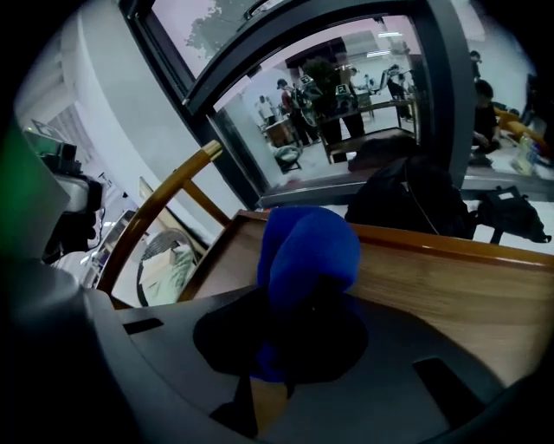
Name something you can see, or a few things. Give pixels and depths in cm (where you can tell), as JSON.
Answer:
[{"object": "dark bag", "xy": [416, 204]}, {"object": "wooden counter", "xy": [449, 285]}, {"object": "blue cloth", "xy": [307, 246], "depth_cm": 8.4}]

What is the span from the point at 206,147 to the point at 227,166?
501mm

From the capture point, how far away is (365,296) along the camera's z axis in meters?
0.081

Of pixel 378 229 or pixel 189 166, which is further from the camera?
pixel 189 166

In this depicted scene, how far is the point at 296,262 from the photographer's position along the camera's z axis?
0.082 meters

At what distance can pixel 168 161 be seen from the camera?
1.333 ft

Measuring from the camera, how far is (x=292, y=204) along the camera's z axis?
661 mm

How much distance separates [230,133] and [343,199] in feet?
2.213

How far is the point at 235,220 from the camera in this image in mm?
231

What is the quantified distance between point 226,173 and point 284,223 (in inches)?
25.31

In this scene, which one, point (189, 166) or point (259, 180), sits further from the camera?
point (259, 180)

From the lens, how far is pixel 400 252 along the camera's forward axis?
8.3 centimetres

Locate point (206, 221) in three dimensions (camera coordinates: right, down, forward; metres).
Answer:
(-0.360, -0.001, 0.572)

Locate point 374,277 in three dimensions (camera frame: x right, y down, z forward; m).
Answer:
(0.072, 0.043, 0.086)

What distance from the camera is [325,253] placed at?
3.14 inches

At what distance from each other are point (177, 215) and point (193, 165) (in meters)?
0.760

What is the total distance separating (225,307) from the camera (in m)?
0.060

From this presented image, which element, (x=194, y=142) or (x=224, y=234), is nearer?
(x=224, y=234)
